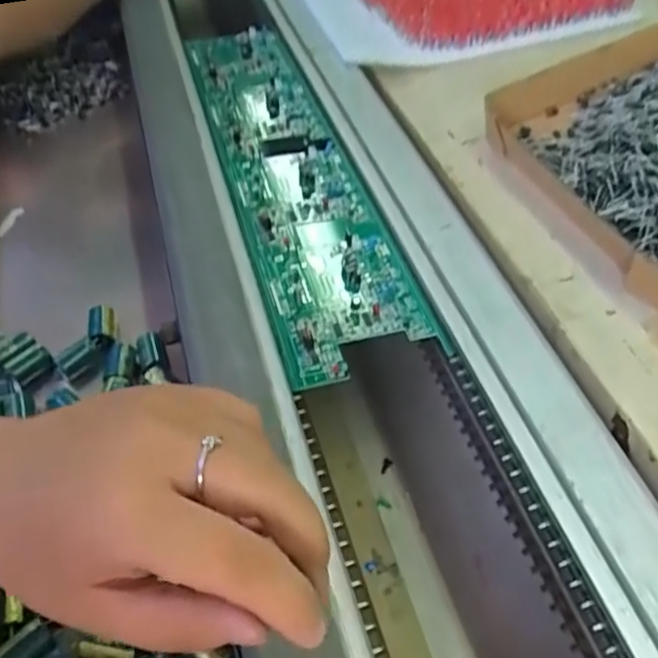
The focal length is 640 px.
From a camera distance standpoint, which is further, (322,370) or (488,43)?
(488,43)

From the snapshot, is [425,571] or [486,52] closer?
[425,571]

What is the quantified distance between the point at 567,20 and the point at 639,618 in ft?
1.87

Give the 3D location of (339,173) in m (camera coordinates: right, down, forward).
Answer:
(0.008, -0.120, 0.497)

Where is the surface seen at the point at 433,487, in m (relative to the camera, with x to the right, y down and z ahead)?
(0.071, 0.108, 0.439)

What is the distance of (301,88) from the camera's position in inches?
23.42

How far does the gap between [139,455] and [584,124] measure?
44.9cm

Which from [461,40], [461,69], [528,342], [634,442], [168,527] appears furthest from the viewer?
[461,40]

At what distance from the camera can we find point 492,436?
339 mm

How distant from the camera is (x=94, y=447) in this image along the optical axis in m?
0.19

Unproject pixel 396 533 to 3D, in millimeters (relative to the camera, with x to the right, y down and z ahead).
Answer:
(44, 132, 416)

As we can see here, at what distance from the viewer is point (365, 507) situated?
0.43 metres

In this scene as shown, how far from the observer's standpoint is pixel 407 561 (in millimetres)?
405

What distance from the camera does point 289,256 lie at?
428 mm

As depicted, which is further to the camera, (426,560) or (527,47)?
(527,47)

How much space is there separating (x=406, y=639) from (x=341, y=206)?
0.29m

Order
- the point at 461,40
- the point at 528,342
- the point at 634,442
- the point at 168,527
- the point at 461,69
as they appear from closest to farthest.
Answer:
the point at 168,527 → the point at 634,442 → the point at 528,342 → the point at 461,69 → the point at 461,40

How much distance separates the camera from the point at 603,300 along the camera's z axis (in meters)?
0.41

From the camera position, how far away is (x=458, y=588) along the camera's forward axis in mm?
397

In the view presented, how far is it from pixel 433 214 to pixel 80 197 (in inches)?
23.72

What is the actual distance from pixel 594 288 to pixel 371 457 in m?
0.18

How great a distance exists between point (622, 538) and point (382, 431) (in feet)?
0.65

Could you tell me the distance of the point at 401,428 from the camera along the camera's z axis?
1.503 feet
